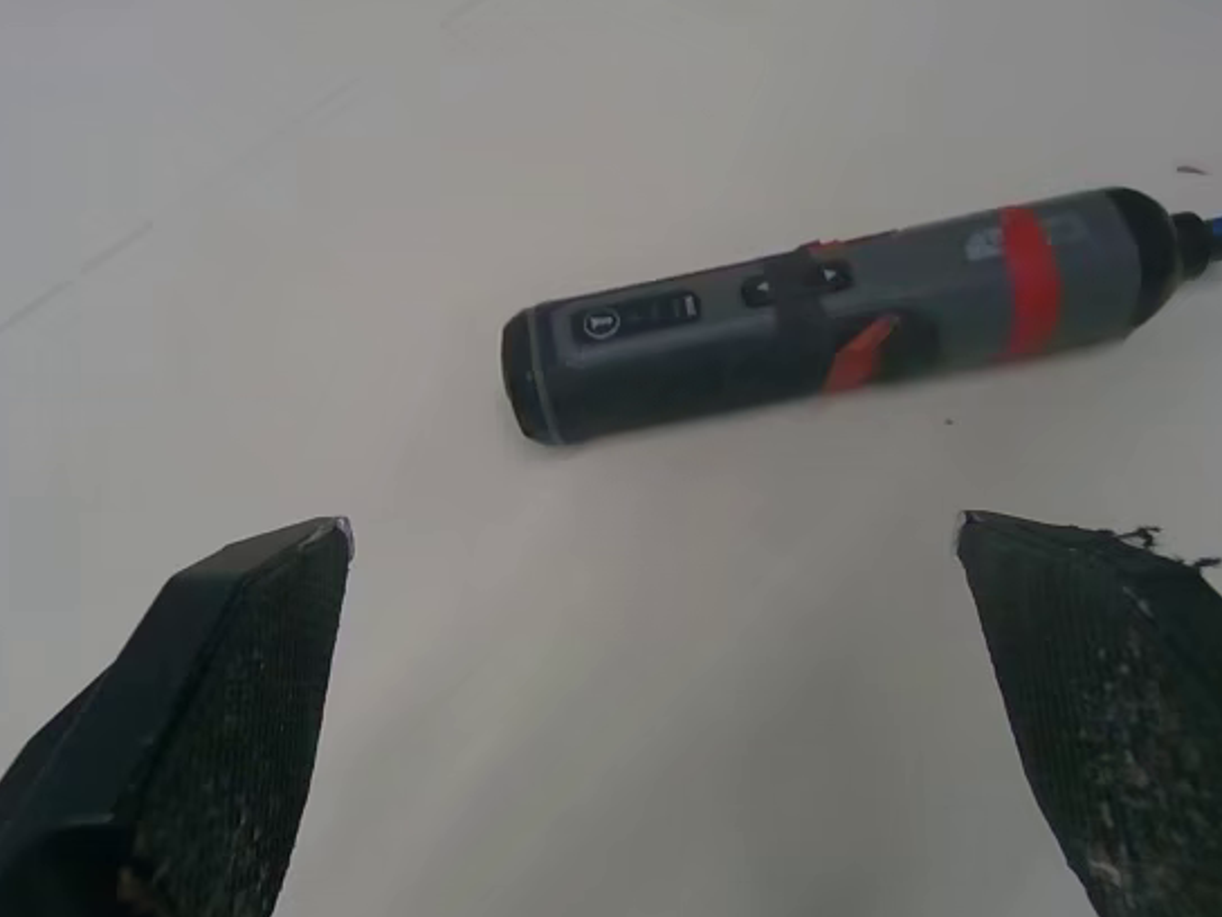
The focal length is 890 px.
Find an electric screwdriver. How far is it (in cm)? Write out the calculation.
Location: (1070, 270)
Endpoints: (876, 233), (903, 377)
Apparent size = sqrt((903 - 876)^2 + (377 - 233)^2) = 147 px
Real size ≈ 3.2 cm
Depth = focal length * real size / apparent size = 890 * 3.2 / 147 = 19.4 cm
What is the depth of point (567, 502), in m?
0.213
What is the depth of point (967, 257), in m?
0.187
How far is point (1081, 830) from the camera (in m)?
0.078
